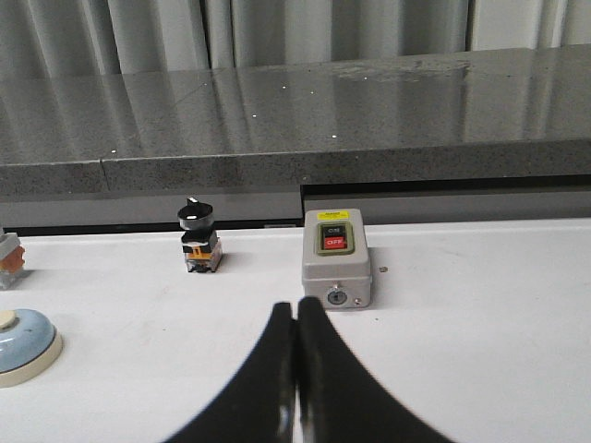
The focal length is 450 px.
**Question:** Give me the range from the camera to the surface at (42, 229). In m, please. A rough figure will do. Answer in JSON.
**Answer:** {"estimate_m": 0.58}

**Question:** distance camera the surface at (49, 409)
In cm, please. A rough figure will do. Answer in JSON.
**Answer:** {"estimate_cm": 33}

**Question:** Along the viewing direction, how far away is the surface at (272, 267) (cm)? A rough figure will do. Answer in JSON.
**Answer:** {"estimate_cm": 47}

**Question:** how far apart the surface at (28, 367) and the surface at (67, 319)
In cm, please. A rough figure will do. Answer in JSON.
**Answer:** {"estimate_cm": 7}

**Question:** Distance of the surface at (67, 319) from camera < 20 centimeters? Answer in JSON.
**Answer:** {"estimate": false}

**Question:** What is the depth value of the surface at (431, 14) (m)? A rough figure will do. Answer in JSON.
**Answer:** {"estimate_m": 1.00}

